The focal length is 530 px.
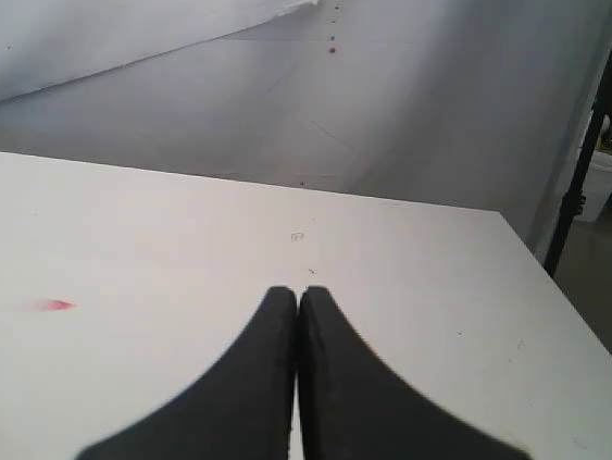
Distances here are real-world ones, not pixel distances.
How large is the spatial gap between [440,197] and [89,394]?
2.681 ft

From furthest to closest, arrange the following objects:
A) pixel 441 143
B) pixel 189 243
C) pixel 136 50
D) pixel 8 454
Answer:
pixel 441 143 > pixel 136 50 > pixel 189 243 > pixel 8 454

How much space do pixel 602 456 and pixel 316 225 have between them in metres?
0.352

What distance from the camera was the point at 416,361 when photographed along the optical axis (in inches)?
17.82

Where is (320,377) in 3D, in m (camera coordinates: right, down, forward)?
(0.002, 0.022, 0.080)

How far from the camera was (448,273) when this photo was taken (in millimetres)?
586

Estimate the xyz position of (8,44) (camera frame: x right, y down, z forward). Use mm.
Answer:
(-498, -311, 877)

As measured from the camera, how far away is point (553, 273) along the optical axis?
3.661ft

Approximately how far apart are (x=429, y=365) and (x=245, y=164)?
0.641 metres

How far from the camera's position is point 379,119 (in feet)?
3.200

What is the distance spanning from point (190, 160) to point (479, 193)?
56.1 centimetres

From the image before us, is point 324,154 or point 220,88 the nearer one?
point 220,88

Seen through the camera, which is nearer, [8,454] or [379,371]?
[379,371]

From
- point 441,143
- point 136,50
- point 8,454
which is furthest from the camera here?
point 441,143

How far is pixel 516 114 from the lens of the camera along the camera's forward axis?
3.215 ft

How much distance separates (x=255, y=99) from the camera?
94.9 cm

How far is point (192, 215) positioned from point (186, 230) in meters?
0.035

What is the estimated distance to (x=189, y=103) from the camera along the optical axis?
3.106 ft

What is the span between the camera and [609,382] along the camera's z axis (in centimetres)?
46.9

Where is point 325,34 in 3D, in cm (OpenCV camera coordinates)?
(3.3, -33.3, 90.1)

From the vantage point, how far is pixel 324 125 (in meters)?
0.977

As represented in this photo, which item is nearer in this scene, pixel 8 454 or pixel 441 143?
pixel 8 454

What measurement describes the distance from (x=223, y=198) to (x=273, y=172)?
362 mm
